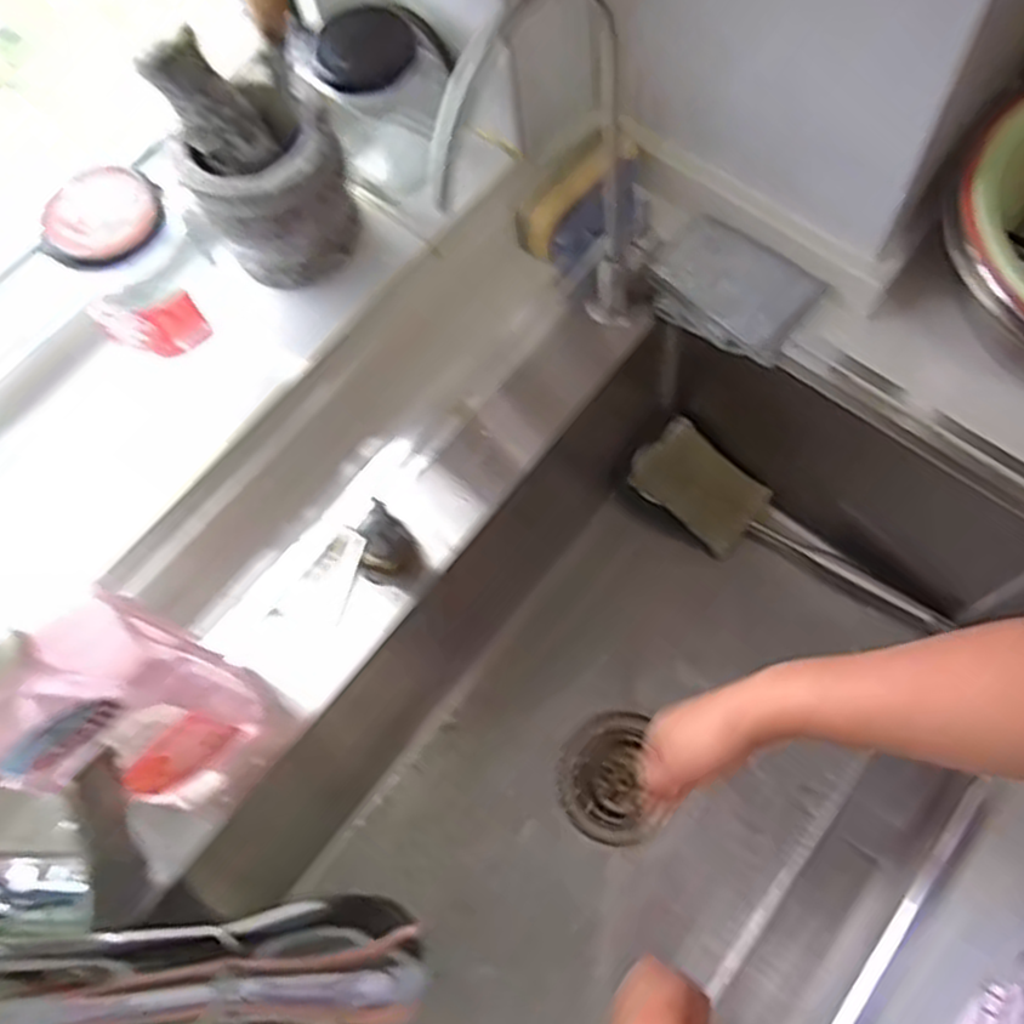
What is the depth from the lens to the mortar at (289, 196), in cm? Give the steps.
Edges: (237, 84), (356, 245)
Actual span across the view: about 13.4 cm
Apparent span = sqrt((356 - 237)^2 + (245 - 84)^2) = 200 px
Focal length: about 900 px
Distance from the camera = focal length * actual span / apparent span = 900 * 13.4 / 200 = 60.3 cm
